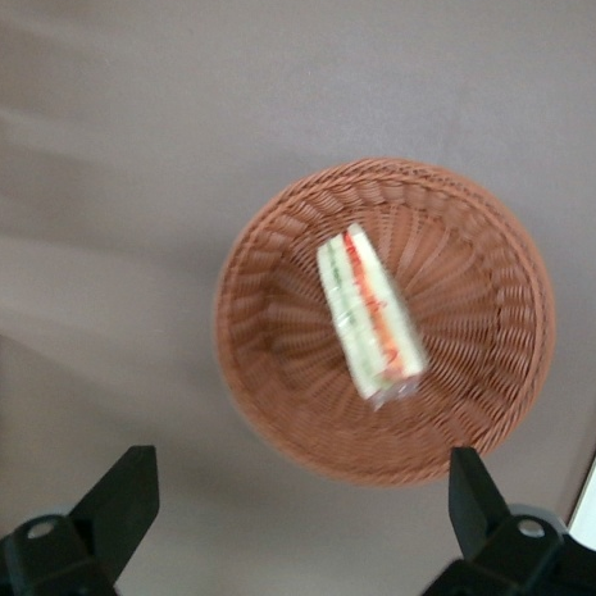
From the end effector fingertips to the sandwich located at x=371, y=318 it is 0.223 metres.
To center on the basket located at x=253, y=303, the arm must translate left.
The distance between the lens and the basket located at x=253, y=303 is 0.461 metres.
